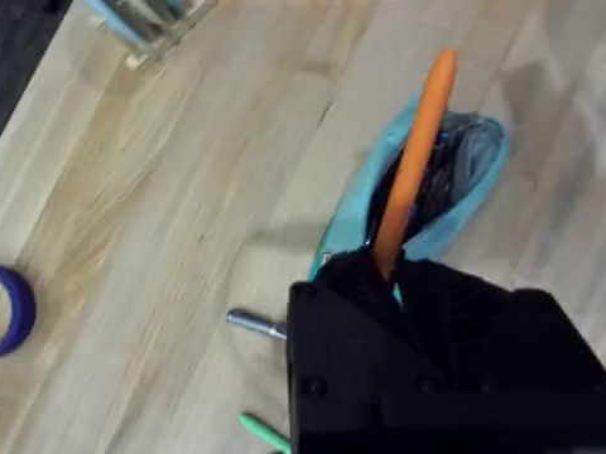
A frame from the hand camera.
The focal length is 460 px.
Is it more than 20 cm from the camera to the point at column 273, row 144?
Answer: yes
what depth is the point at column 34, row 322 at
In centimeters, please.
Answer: 46.7 cm
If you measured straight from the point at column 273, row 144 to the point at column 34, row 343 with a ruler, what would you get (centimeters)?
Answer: 32.2 cm
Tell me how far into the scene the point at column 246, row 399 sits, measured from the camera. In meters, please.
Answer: 0.439 m
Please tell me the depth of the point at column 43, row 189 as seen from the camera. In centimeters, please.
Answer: 48.3 cm
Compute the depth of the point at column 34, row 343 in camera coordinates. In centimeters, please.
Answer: 46.4 cm
